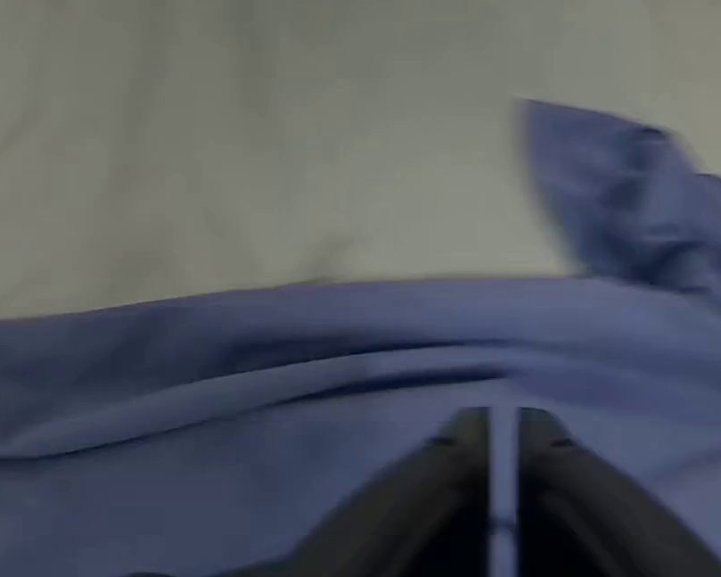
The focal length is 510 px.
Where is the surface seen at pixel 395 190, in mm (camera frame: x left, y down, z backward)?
(-19, -57, -291)

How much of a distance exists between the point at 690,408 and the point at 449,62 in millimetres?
297

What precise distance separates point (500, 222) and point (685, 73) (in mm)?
320

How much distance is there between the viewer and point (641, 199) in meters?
0.280

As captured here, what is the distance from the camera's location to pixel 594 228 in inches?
11.18

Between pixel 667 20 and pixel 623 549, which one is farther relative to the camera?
pixel 667 20

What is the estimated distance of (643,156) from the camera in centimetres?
30.1

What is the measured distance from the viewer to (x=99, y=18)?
350 millimetres

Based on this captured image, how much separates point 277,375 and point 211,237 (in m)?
0.091

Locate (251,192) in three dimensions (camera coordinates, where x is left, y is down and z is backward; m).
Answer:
(0.062, -0.051, -0.281)

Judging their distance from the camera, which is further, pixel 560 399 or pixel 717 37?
pixel 717 37

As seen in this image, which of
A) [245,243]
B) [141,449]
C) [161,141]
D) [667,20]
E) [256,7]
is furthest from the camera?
[667,20]

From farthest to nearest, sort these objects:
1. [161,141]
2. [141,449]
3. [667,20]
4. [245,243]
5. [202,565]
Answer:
[667,20] → [161,141] → [245,243] → [141,449] → [202,565]

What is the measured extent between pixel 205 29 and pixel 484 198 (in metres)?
0.250

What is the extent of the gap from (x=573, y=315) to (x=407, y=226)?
103 mm

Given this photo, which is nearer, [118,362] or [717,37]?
[118,362]

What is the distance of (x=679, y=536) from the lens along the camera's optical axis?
0.060 metres

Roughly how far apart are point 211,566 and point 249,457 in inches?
1.86

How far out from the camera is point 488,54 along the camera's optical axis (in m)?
0.369

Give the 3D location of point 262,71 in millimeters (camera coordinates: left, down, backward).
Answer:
(75, -146, -333)

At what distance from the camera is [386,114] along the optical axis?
0.322 m

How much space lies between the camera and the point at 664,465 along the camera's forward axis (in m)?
0.202

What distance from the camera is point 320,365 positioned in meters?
0.206
